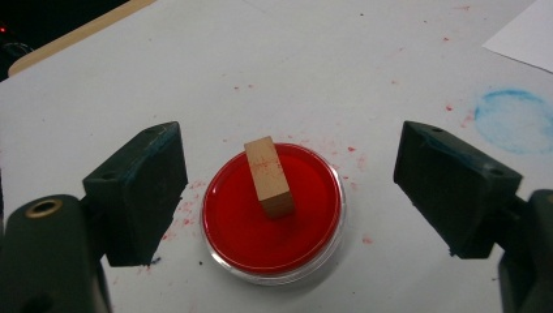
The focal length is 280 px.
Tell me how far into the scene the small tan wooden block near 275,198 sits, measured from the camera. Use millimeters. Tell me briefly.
Looks like 132 mm.
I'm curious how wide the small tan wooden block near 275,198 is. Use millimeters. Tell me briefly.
The small tan wooden block near 275,198: about 15 mm.
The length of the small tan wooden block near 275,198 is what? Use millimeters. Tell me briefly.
40 mm or so.
